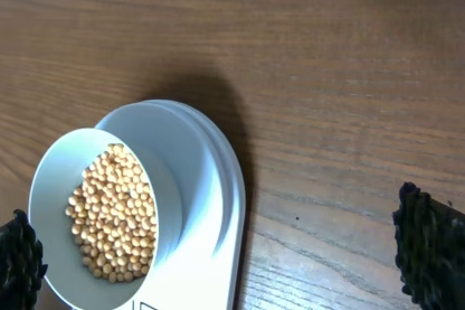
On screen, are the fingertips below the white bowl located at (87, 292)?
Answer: no
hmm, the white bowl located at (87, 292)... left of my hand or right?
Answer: left
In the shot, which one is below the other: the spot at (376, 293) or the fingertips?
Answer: the spot at (376, 293)
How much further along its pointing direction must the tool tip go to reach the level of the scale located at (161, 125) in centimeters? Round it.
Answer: 17
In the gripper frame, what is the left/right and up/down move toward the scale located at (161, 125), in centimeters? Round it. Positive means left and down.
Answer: [+3, +5]
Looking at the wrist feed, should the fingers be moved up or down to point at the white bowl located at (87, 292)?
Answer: down
